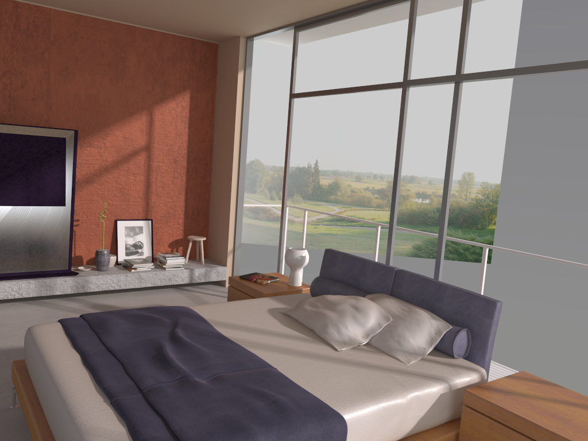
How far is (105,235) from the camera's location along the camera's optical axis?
6.20m

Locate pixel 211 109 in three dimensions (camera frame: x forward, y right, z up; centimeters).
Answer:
(678, -110, 147)

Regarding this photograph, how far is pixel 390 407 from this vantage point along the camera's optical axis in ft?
8.24

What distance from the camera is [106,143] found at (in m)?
6.06

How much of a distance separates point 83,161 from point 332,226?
59.1 feet

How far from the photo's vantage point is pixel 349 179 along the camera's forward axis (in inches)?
911

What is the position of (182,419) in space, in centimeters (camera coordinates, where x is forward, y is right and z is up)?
(212, -46, -83)

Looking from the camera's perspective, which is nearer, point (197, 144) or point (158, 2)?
point (158, 2)

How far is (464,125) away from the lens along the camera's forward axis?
2249cm

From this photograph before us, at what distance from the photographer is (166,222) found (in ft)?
21.7

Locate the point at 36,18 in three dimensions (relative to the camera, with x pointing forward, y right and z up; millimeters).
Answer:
(5463, -2763, 2172)

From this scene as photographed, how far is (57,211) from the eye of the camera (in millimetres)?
5432

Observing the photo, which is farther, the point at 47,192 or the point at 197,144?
the point at 197,144

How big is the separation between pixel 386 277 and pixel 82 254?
3923 mm

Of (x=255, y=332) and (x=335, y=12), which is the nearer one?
(x=255, y=332)

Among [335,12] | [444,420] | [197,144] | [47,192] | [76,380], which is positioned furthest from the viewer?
[197,144]

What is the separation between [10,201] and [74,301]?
4.06 feet

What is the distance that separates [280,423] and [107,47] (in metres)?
5.18

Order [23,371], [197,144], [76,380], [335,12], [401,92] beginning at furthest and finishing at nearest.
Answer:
1. [401,92]
2. [197,144]
3. [335,12]
4. [23,371]
5. [76,380]

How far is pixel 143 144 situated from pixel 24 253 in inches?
74.5

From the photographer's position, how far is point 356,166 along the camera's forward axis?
2304 centimetres

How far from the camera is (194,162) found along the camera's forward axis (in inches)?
265

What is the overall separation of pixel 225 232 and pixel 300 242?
17.1m
